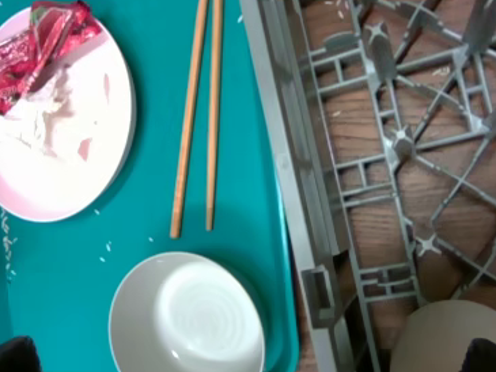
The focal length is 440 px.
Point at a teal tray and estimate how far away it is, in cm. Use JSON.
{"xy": [49, 295], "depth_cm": 40.2}
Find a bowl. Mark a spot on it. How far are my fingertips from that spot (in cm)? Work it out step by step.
Where the fingertips would meet: pixel (247, 362), depth ≈ 9.5 cm
Bowl: pixel (185, 325), depth ≈ 34.6 cm
Forward = object depth - fingertip depth = 34.6 - 9.5 = 25.1 cm
Right of the fingertips ≈ -5.0 cm
Down from the fingertips ≈ 6.3 cm
Distance = √(forward² + right² + down²) = √(25.1² + (-5.0)² + 6.3²) = 26.4 cm
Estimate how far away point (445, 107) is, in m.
0.280
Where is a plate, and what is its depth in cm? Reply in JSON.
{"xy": [42, 188], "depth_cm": 39.4}
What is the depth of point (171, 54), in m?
0.351
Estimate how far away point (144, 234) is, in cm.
36.2
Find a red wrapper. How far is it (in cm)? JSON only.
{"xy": [6, 67], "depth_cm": 36.8}
